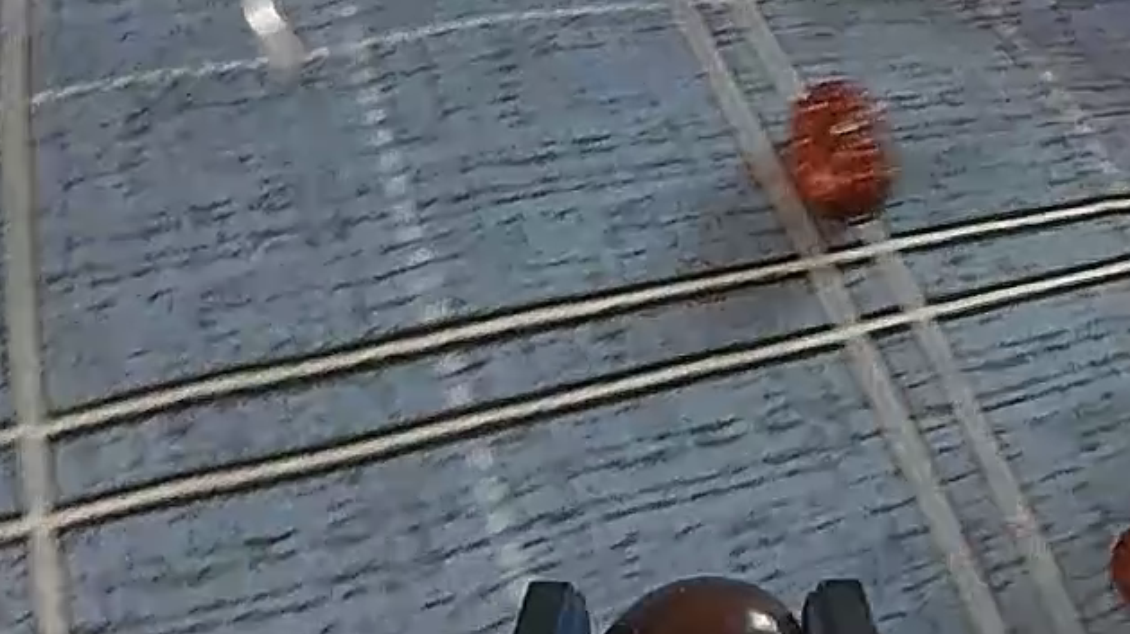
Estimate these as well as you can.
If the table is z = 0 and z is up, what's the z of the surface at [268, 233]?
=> 0.0 centimetres
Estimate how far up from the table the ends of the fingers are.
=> 3.1 centimetres
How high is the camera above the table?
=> 15.6 centimetres
